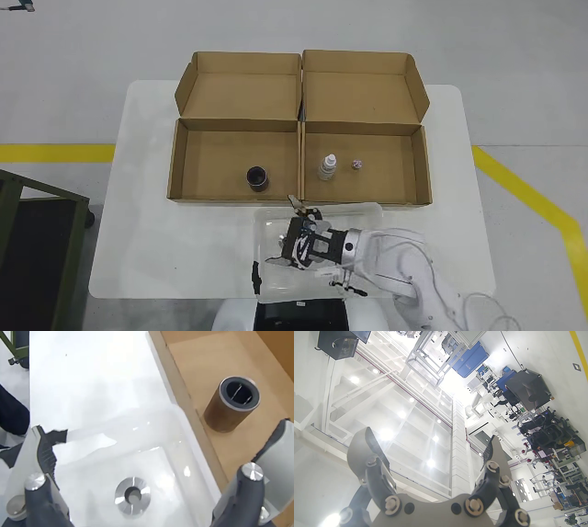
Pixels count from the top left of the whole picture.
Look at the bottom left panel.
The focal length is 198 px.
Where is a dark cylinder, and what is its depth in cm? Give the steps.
Position in the image: (231, 404)
Edge pixels: (216, 389), (245, 418)
Size in the image = sqrt((245 - 216)**2 + (418 - 389)**2) = 41 px
Actual size ~ 5.0 cm
Depth = focal length * actual size / size in the image = 198 * 5.0 / 41 = 24.1 cm
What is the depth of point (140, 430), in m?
0.292
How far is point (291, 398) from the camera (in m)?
0.303
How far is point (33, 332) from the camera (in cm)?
39.8
